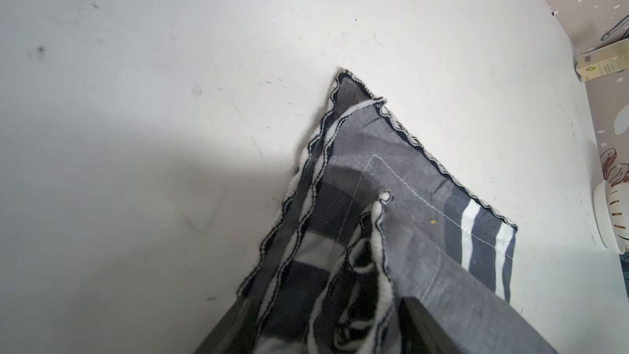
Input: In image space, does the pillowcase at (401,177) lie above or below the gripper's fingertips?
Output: above
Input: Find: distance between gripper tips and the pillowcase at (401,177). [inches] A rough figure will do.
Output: 3
